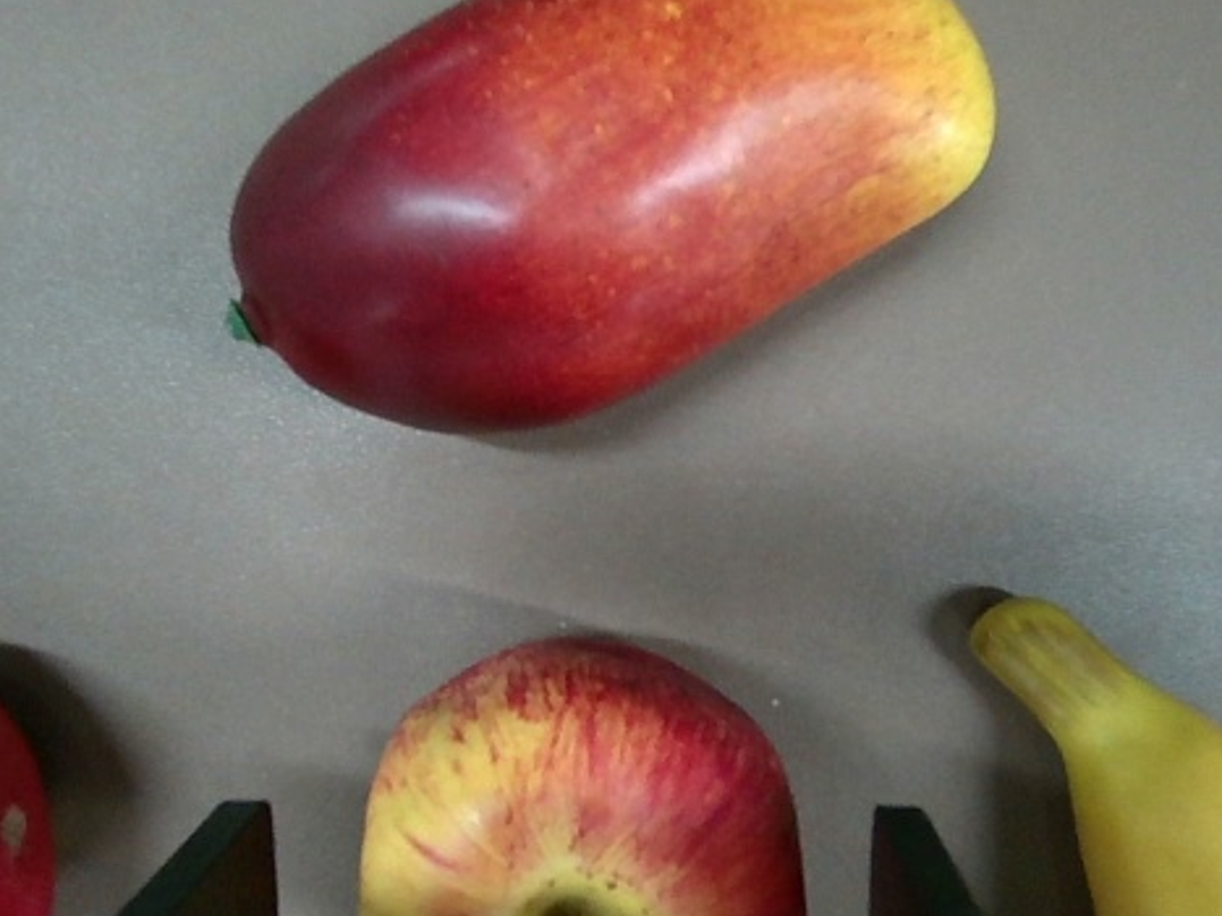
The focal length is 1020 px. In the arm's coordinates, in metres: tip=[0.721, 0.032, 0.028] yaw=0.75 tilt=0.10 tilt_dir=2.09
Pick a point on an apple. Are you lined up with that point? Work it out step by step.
Apple: at (584, 914)
Where the gripper would land: (572, 863)
Offset right in the image ~ 0.003 m
Offset up in the image ~ 0.004 m
Image right, in the arm's axes = (cos(yaw), sin(yaw)) = (cos(0.75), sin(0.75)) = (0.732, 0.682)
Image up, in the arm's axes = (-sin(yaw), cos(yaw)) = (-0.682, 0.732)
Move = offset right * image right + offset up * image up = 0.003 * (0.732, 0.682) + 0.004 * (-0.682, 0.732) = (-0.001, 0.005) m
Target = tip + move = (0.721, 0.032) + (-0.001, 0.005) = (0.720, 0.037) m
Length of the move = sqrt((-0.001)**2 + 0.005**2) = 0.005 m
Lined up (within 0.02 m)? 0.005 < 0.02, so yes
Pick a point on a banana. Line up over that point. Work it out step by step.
Banana: at (1212, 885)
Where the gripper would land: (572, 863)
Offset right in the image ~ 0.106 m
Offset up in the image ~ -0.008 m
Image right, in the arm's axes = (cos(yaw), sin(yaw)) = (cos(0.75), sin(0.75)) = (0.732, 0.682)
Image up, in the arm's axes = (-sin(yaw), cos(yaw)) = (-0.682, 0.732)
Move = offset right * image right + offset up * image up = 0.106 * (0.732, 0.682) + (-0.008) * (-0.682, 0.732) = (0.083, 0.066) m
Target = tip + move = (0.721, 0.032) + (0.083, 0.066) = (0.804, 0.098) m
Length of the move = sqrt(0.083**2 + 0.066**2) = 0.106 m
Lined up before the move (within 0.02 m)? 0.106 >= 0.02, so no
